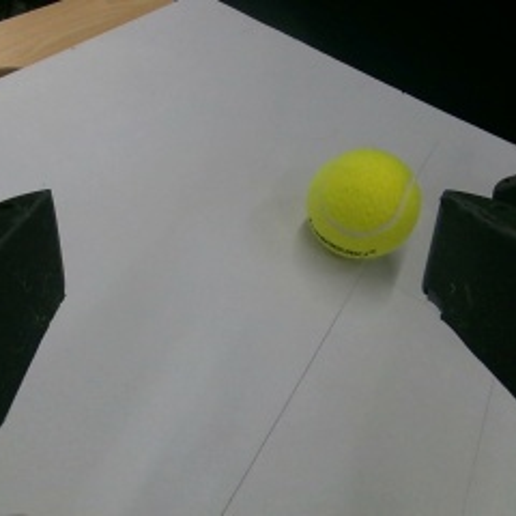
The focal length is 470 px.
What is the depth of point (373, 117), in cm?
42.8
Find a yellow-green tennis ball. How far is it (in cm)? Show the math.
Position in the image: (364, 190)
Endpoints: (308, 203), (420, 203)
Apparent size = 420 - 308 = 112 px
Real size ≈ 6.3 cm
Distance = focal length × real size / apparent size = 470 × 6.3 / 112 = 26.4 cm
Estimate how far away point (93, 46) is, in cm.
41.4
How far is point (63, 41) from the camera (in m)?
0.451
